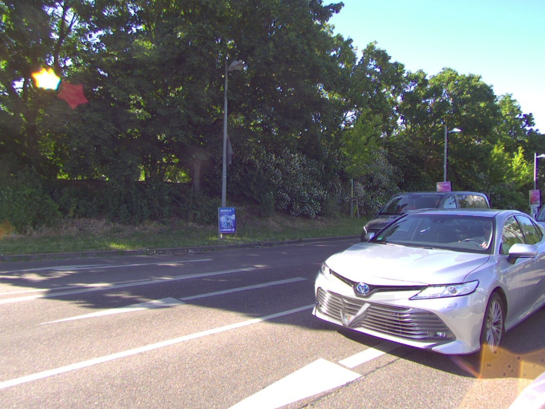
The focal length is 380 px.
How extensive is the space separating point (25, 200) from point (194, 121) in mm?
6239

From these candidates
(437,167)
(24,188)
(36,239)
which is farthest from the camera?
(437,167)

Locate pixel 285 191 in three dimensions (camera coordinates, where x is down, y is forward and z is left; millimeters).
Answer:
(-677, 20611, -659)

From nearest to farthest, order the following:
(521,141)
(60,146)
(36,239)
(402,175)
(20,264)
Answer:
(20,264) < (36,239) < (60,146) < (402,175) < (521,141)

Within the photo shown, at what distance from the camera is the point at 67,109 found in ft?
35.9

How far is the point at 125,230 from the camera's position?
1311 cm

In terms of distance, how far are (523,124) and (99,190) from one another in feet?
171

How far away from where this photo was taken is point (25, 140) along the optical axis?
1453cm

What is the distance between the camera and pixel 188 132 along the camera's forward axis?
1376 centimetres

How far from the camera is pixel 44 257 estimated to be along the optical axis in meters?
9.36

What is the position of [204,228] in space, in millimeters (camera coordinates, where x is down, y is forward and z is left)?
(957, 15258, 2767)

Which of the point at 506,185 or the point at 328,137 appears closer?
the point at 328,137

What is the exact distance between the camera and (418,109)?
98.8 ft

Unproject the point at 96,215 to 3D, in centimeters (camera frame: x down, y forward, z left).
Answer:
(40, 1368, 661)

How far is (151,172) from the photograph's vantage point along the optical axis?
61.0 feet

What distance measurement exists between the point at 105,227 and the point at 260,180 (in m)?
8.80

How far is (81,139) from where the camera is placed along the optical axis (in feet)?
36.5

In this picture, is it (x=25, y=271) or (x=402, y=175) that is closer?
(x=25, y=271)

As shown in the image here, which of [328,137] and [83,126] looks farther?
[328,137]

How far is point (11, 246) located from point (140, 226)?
467 centimetres

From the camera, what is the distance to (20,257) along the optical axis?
9035 mm

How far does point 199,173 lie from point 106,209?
424 cm

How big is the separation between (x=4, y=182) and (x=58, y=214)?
2.12 metres
